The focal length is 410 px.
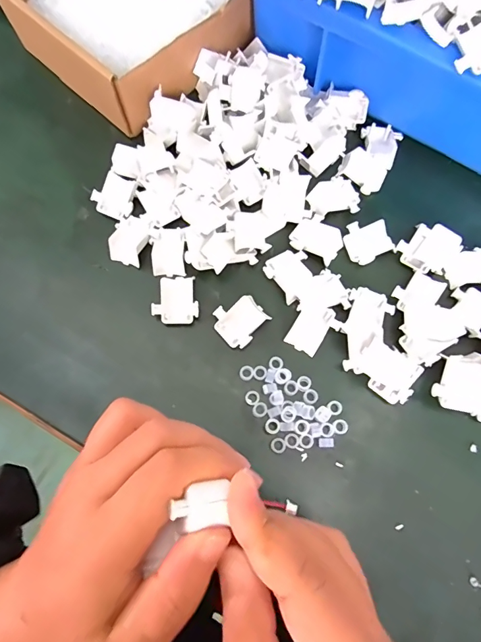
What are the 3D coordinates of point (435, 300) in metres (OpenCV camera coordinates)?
(0.127, -0.014, 0.265)

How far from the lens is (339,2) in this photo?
0.23 m

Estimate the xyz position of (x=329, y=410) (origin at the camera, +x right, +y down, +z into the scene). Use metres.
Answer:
(0.054, 0.055, 0.250)

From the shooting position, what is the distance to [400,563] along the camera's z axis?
23.0 cm

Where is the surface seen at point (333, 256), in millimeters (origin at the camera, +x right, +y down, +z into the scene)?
(65, -45, 285)

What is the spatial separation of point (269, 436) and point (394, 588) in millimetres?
106

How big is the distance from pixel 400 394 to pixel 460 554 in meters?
0.09

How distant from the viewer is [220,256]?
0.28 m

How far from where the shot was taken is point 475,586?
227mm

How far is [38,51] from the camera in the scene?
319mm

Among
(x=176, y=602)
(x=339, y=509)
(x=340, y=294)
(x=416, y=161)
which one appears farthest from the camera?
(x=416, y=161)

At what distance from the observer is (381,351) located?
255 millimetres

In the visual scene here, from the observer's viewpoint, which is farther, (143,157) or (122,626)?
(143,157)

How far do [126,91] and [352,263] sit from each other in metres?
0.19

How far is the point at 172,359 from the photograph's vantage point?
264 mm

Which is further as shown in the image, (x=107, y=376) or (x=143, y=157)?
(x=143, y=157)

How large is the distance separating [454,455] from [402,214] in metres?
0.17

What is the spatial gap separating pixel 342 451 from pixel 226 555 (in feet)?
0.35

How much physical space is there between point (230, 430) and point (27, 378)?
13.3 cm

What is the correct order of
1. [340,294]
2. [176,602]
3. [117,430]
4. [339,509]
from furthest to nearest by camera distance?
[340,294]
[339,509]
[117,430]
[176,602]

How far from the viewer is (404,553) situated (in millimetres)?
232

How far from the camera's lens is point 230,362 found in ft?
0.86
